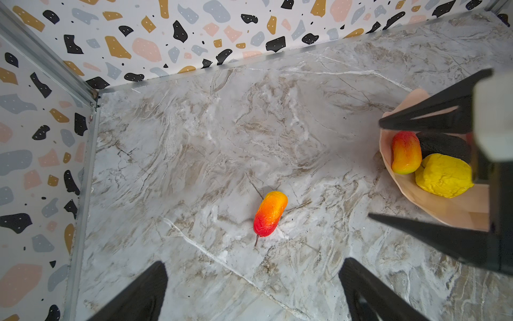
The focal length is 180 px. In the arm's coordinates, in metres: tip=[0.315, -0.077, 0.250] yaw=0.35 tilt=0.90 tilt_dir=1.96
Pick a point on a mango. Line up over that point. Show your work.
Mango: at (407, 151)
Going straight down, the gripper lands at: (258, 262)
Error right in the image ≈ 0.269 m
Error up in the image ≈ 0.165 m
Image right, in the arm's axes = (cos(yaw), sin(yaw)) = (cos(0.35), sin(0.35)) = (0.939, 0.343)
Image up, in the arm's axes = (-sin(yaw), cos(yaw)) = (-0.343, 0.939)
Move = error right × image right + error up × image up = 0.269 × (0.939, 0.343) + 0.165 × (-0.343, 0.939) = (0.196, 0.247) m
New position = tip + move = (0.315, -0.077) + (0.196, 0.247) = (0.511, 0.170) m
Length of the move = √(0.196² + 0.247²) = 0.315 m
Already lined up (within 0.02 m)? 0.315 ≥ 0.02, so no
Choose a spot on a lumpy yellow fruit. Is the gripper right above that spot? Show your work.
Lumpy yellow fruit: at (442, 174)
Going straight down, the gripper lands at: (258, 262)
Error right in the image ≈ 0.307 m
Error up in the image ≈ 0.120 m
Image right, in the arm's axes = (cos(yaw), sin(yaw)) = (cos(0.35), sin(0.35)) = (0.939, 0.343)
Image up, in the arm's axes = (-sin(yaw), cos(yaw)) = (-0.343, 0.939)
Move = error right × image right + error up × image up = 0.307 × (0.939, 0.343) + 0.120 × (-0.343, 0.939) = (0.247, 0.218) m
New position = tip + move = (0.315, -0.077) + (0.247, 0.218) = (0.562, 0.141) m
Length of the move = √(0.247² + 0.218²) = 0.329 m
Lined up (within 0.02 m)? 0.329 ≥ 0.02, so no
